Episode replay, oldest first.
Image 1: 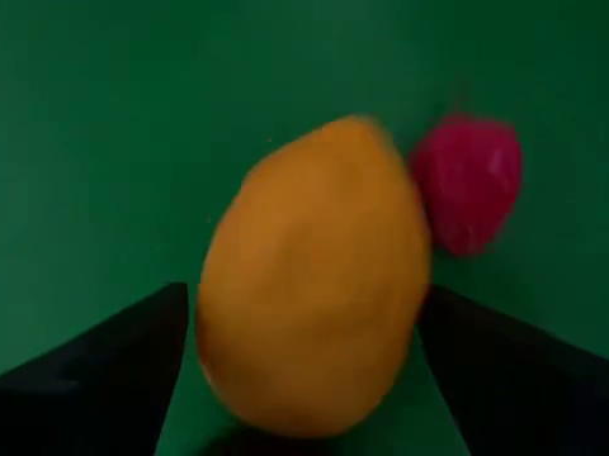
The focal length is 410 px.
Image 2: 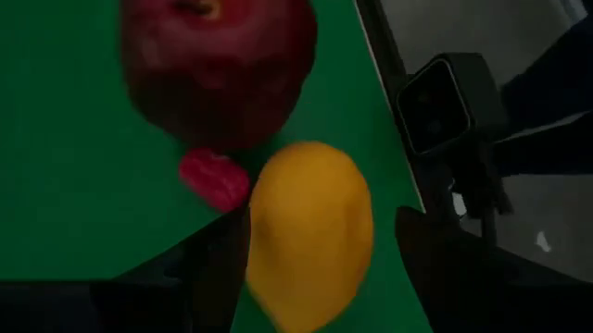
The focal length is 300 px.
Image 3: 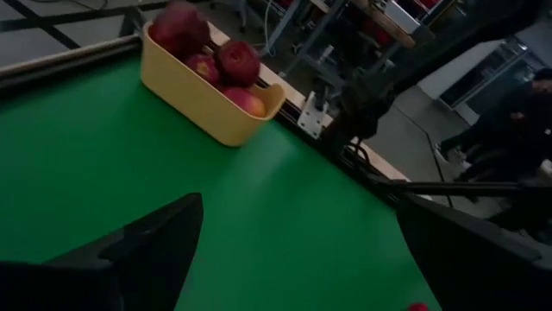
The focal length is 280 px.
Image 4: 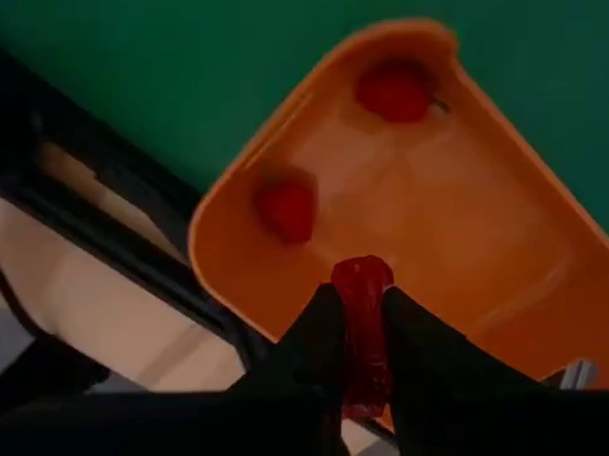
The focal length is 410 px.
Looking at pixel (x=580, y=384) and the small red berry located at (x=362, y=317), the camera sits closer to the small red berry located at (x=362, y=317).
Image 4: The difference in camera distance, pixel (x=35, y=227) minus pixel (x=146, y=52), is two inches.
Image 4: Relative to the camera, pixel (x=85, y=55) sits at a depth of nine inches.
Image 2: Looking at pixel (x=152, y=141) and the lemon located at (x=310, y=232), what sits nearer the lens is the lemon located at (x=310, y=232).
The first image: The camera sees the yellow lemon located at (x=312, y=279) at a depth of three inches.
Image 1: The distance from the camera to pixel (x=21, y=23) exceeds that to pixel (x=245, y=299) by two inches.
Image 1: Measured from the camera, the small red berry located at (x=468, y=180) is four inches away.
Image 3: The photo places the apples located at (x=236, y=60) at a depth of sixteen inches.
